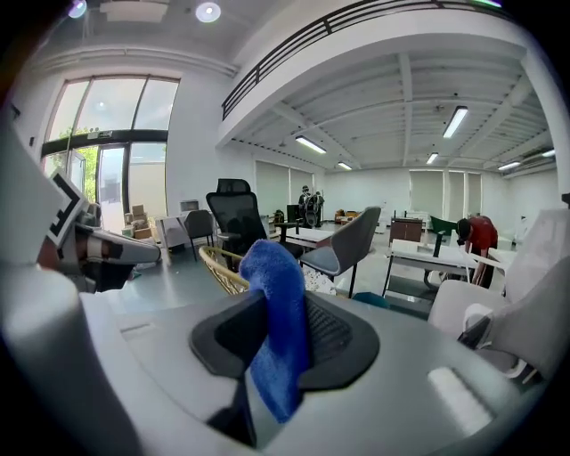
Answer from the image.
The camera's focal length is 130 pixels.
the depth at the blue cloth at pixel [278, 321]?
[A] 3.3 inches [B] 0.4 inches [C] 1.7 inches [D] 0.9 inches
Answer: [A]
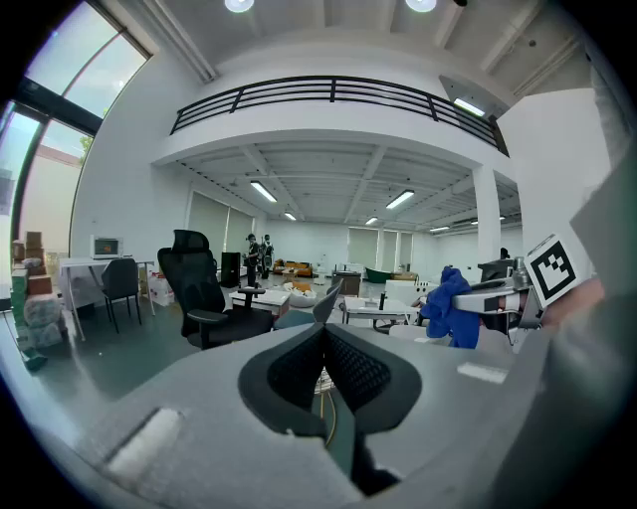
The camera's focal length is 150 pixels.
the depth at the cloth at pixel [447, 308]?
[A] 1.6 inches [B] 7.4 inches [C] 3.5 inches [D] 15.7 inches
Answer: [B]
